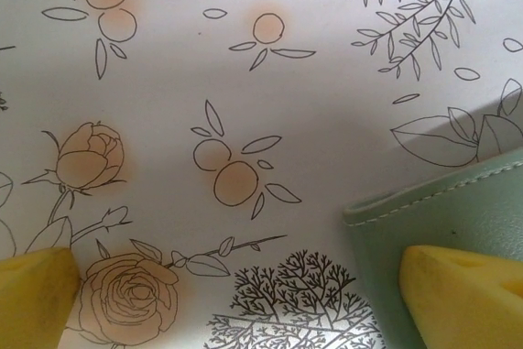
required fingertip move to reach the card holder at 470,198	right by 5.5cm, then up by 1.7cm, then forward by 0.4cm
